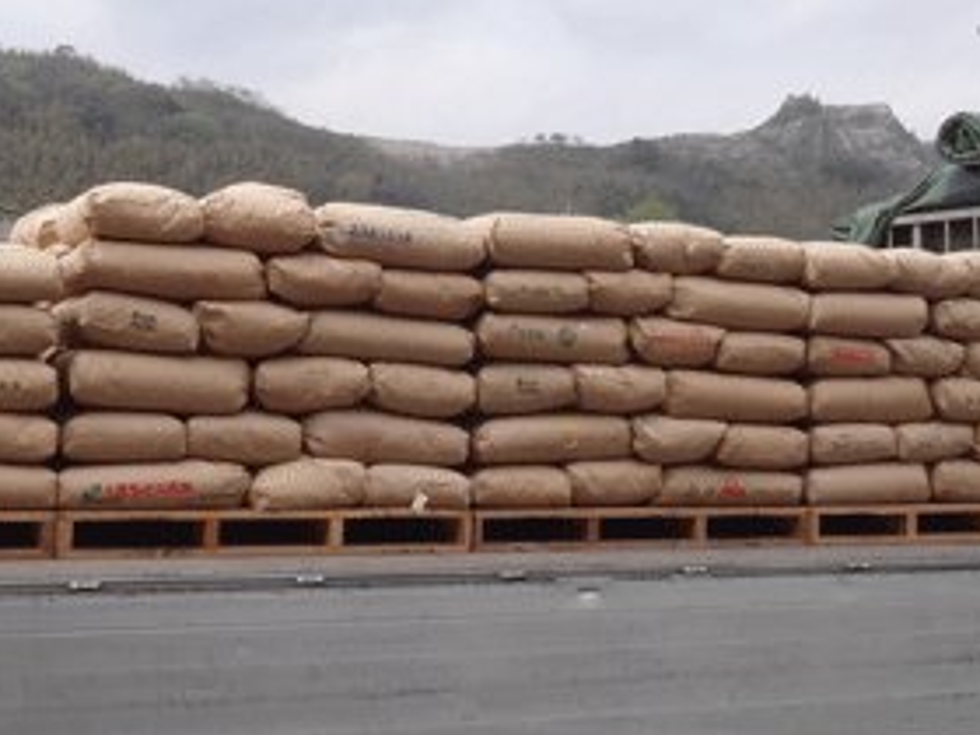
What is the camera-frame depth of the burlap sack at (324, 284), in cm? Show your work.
Edges: (266, 279), (381, 279)
Actual size across the line of sight ≈ 38.1 cm
Size in pixels = 381 − 266 = 115 px
Focal length ≈ 1600 px
Depth = focal length × actual size ÷ size in pixels = 1600 × 38.1 ÷ 115 = 530.1 cm
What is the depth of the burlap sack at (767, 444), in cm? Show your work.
Edges: (718, 444), (809, 450)
Actual size across the line of sight ≈ 33.8 cm
Size in pixels = √((809 − 718)² + (450 − 444)²) = 91 px
Depth = focal length × actual size ÷ size in pixels = 1600 × 33.8 ÷ 91 = 594.3 cm
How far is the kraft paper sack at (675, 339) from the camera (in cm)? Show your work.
Edges: (628, 334), (717, 350)
Actual size across the line of sight ≈ 32.5 cm
Size in pixels = √((717 − 628)² + (350 − 334)²) = 90 px
Depth = focal length × actual size ÷ size in pixels = 1600 × 32.5 ÷ 90 = 577.8 cm
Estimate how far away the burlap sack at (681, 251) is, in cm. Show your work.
Edges: (631, 246), (726, 246)
Actual size across the line of sight ≈ 34.3 cm
Size in pixels = 726 − 631 = 95 px
Depth = focal length × actual size ÷ size in pixels = 1600 × 34.3 ÷ 95 = 577.7 cm
